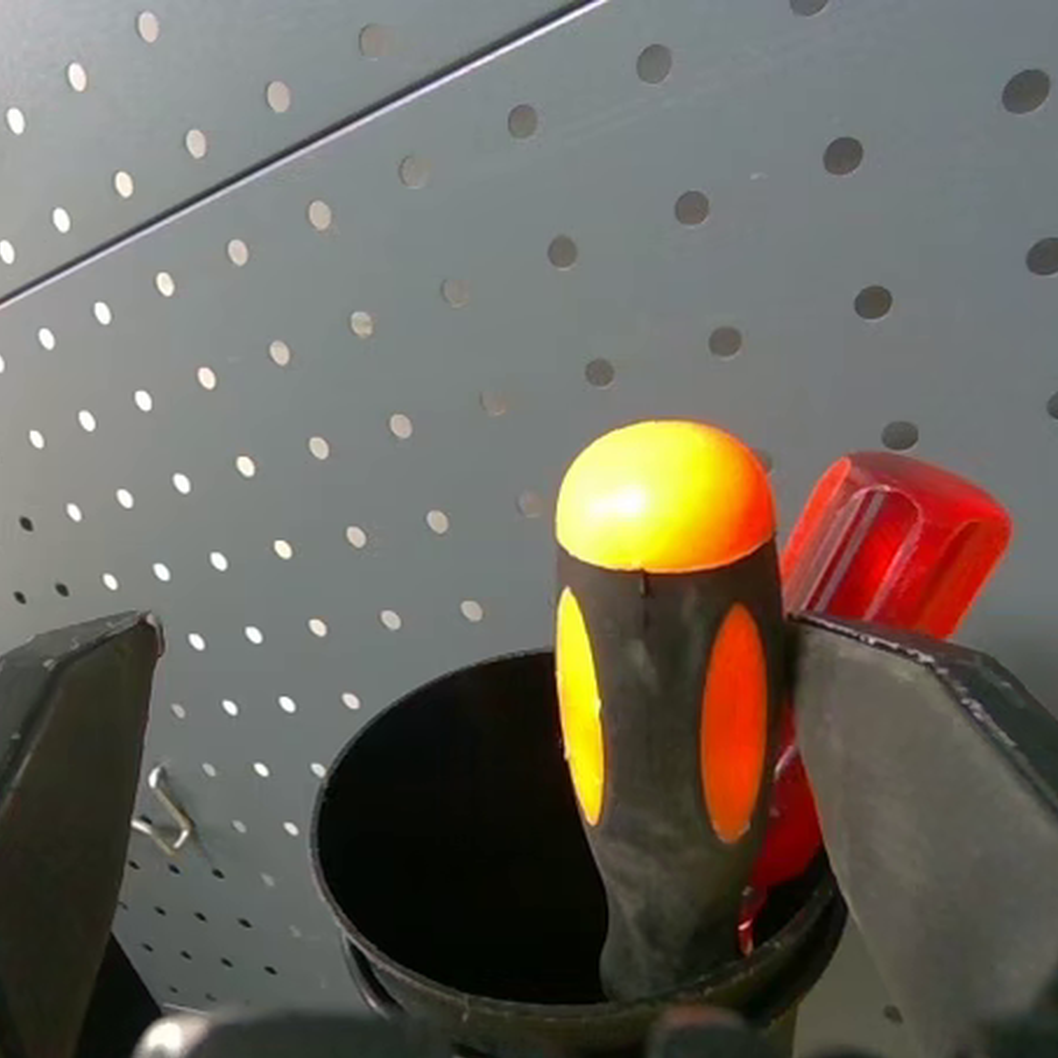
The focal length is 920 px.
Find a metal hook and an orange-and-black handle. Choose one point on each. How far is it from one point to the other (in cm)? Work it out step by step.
Metal hook: pixel (178, 840), depth ≈ 35.1 cm
Orange-and-black handle: pixel (669, 630), depth ≈ 9.6 cm
Difference across the image ≈ 14.9 cm
Depth difference = 35.1 - 9.6 = 25.5 cm
Total distance = sqrt(difference across the image^2 + depth difference^2) = sqrt(14.9^2 + 25.5^2) = 29.5 cm
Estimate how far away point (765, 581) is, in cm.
9.7
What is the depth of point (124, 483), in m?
0.277
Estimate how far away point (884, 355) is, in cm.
16.0
